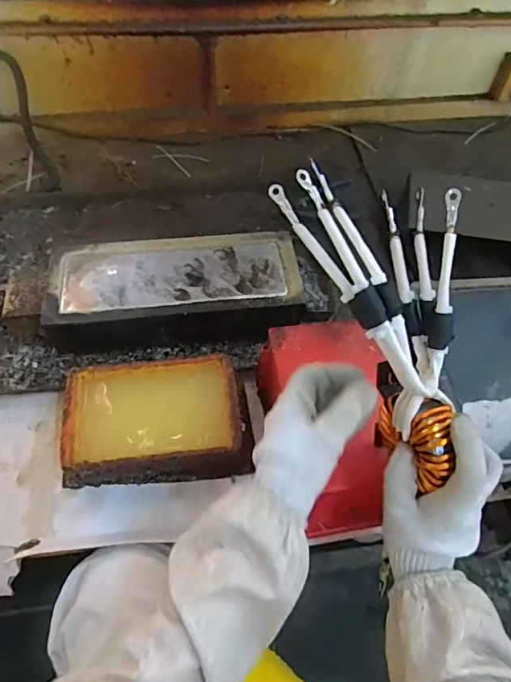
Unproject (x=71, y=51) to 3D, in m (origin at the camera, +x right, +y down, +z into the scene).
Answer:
(-0.335, -0.525, 0.904)

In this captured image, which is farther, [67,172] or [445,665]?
[67,172]

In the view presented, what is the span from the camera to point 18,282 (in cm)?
67.7

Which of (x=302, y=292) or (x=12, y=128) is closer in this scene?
(x=302, y=292)

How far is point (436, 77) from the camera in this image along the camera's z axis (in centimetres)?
102.9

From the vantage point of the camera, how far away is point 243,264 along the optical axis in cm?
69.5

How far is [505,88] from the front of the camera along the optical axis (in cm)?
103.6

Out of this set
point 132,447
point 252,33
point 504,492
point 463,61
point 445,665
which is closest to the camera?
point 445,665

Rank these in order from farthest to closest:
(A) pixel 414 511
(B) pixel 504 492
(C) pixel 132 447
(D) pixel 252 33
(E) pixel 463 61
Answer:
(E) pixel 463 61 > (D) pixel 252 33 > (B) pixel 504 492 > (C) pixel 132 447 > (A) pixel 414 511

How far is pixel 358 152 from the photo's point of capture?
1.028m

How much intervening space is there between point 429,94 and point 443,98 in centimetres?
3.3

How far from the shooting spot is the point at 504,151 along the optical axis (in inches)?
40.82

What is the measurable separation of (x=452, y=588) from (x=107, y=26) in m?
0.952

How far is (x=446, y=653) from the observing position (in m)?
0.365

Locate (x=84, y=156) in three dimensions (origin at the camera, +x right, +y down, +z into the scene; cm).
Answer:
(-33.2, -36.0, 97.1)

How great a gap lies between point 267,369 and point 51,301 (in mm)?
298

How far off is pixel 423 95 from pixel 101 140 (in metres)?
0.680

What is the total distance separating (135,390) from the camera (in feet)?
1.968

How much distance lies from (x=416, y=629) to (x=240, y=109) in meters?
0.960

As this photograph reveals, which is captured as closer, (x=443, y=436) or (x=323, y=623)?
(x=443, y=436)

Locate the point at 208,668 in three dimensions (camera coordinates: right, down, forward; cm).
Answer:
(-3.2, 22.0, 33.7)

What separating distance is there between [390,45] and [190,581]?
100.5cm

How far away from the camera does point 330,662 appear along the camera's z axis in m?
1.149
